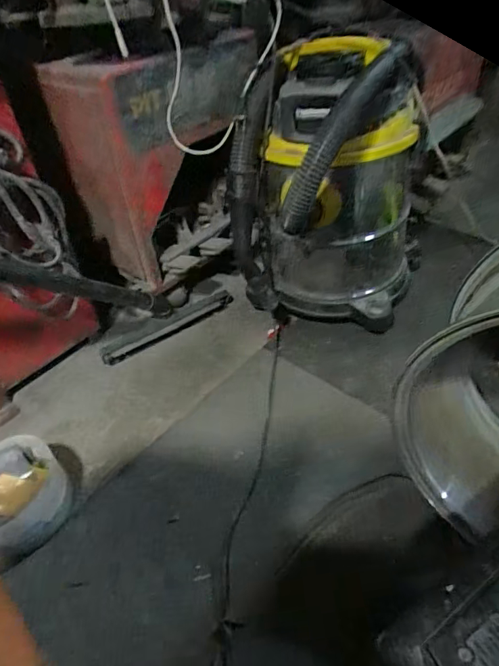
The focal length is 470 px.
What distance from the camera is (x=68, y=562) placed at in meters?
0.658

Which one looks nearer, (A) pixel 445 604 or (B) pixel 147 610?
(A) pixel 445 604

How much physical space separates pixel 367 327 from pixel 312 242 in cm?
20.5

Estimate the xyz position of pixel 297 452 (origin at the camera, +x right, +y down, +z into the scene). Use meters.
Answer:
(0.077, 0.192, 0.754)

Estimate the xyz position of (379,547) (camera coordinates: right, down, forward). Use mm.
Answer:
(174, 287, 627)

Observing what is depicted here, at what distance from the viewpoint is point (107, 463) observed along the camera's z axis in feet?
2.585

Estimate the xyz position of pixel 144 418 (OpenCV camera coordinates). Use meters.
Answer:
(-0.193, 0.157, 0.864)

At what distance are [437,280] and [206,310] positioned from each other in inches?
19.08

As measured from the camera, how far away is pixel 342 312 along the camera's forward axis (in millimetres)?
928

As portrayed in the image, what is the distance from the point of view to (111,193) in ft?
3.116

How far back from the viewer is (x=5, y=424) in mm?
894

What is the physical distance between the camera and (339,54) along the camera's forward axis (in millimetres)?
701

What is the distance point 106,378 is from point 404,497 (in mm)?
594

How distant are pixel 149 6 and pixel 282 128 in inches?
9.70

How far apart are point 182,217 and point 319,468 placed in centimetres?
64.0

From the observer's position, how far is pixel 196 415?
851 mm

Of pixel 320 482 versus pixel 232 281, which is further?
pixel 232 281

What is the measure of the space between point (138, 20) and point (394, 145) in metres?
0.423

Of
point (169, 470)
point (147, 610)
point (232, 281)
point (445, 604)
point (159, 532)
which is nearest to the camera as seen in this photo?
point (445, 604)

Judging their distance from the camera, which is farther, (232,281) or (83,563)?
(232,281)

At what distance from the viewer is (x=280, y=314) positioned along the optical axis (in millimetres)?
986

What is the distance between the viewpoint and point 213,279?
117.8cm

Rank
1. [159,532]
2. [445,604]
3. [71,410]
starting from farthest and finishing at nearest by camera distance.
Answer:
[71,410] > [159,532] > [445,604]
